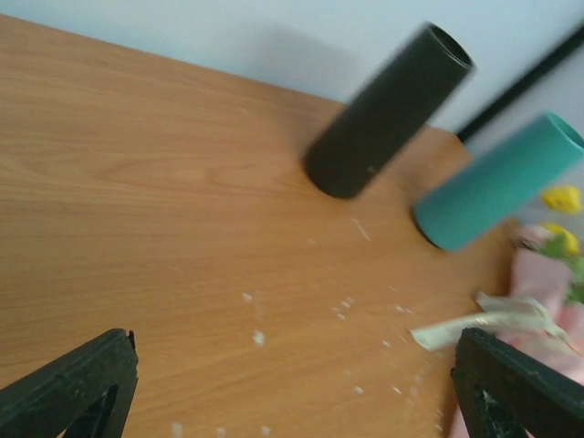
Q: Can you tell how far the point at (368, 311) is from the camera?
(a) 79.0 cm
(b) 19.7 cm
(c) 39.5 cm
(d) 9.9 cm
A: c
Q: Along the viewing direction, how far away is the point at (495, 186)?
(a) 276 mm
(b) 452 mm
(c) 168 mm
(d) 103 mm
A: b
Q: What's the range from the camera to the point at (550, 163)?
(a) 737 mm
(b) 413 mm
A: b
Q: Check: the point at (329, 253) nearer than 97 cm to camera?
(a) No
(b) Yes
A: b
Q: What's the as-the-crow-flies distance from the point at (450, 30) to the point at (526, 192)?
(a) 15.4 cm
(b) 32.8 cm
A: b
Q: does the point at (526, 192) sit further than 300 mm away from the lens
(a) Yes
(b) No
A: a
